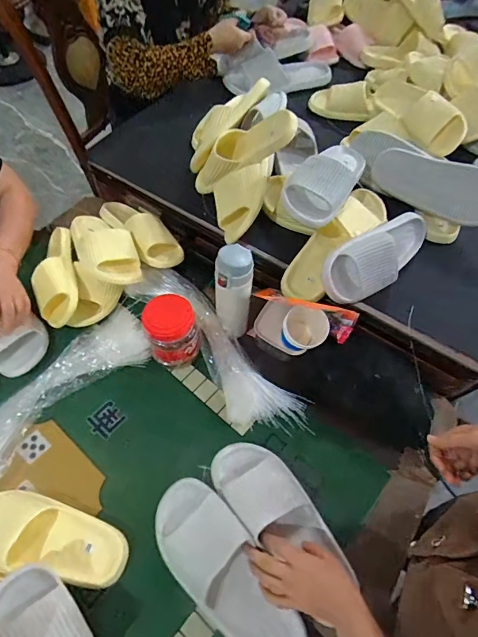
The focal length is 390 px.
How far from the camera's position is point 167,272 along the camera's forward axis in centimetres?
83.4

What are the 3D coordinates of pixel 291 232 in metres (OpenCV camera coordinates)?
(0.110, -0.179, 0.820)

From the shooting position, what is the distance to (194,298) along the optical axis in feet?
2.634

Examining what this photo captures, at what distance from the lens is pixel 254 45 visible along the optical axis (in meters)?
1.047

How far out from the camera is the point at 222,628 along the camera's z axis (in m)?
0.552

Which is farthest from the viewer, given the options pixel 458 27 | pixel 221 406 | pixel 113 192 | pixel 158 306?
pixel 458 27

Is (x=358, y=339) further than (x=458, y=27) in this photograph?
No

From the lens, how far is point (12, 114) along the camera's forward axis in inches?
91.88

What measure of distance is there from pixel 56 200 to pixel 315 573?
2.338 meters

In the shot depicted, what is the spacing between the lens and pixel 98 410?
0.724m

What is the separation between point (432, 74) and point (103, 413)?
1094 mm

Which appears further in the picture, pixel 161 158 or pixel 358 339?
pixel 161 158

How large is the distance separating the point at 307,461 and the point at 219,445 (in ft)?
0.513

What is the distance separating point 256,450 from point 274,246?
40.8 cm

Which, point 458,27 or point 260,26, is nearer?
point 260,26

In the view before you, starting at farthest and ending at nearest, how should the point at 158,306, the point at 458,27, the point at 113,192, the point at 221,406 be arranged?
the point at 458,27 → the point at 113,192 → the point at 221,406 → the point at 158,306

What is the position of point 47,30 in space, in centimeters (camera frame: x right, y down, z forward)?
(-60.6, -91.2, 124.0)

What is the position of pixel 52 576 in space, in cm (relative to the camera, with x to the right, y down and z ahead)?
(-26.5, 36.6, 55.6)

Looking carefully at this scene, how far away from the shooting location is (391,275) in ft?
2.286

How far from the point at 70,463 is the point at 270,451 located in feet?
1.142

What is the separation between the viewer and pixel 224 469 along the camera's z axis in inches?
25.37

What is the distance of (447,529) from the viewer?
1.409ft

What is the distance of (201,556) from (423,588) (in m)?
0.331
